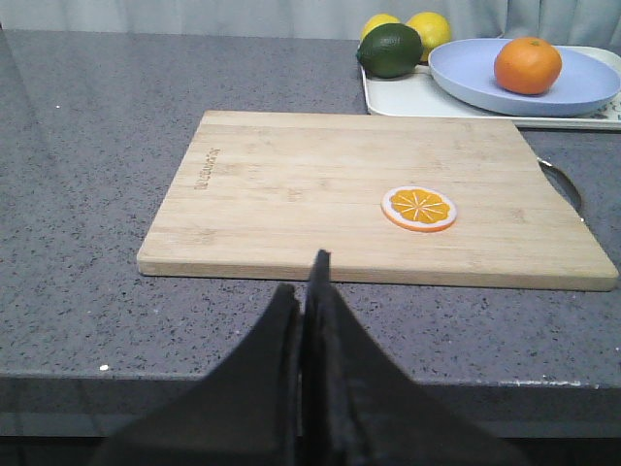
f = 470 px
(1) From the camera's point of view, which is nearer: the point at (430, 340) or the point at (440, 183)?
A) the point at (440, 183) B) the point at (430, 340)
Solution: B
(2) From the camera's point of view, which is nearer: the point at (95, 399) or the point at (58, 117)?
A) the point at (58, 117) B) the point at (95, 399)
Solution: B
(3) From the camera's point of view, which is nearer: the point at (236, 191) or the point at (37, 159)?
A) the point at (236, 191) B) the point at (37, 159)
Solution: A
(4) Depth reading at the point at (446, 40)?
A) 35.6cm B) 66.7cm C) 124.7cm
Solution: B
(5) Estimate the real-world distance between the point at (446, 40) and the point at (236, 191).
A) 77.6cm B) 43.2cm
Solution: B
